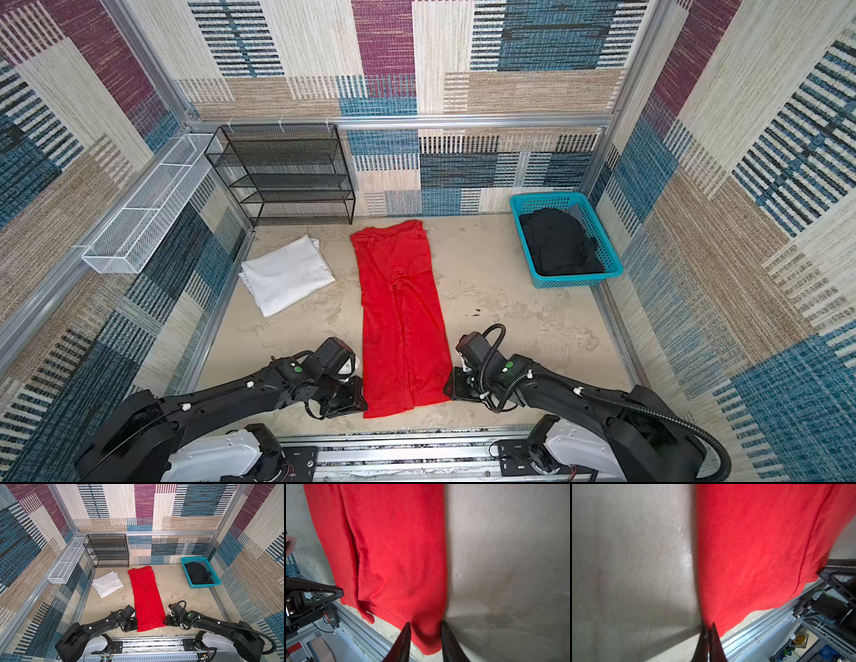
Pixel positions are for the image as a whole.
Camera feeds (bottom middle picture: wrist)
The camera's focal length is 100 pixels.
the red cloth @ column 396, row 553 lateral side vs the fingertips ... left
forward fingertip travel left to the red cloth @ column 396, row 553 ... 2.6 centimeters
the red cloth @ column 396, row 553 vertical displacement from gripper boresight, wrist camera ... 6.1 centimeters up
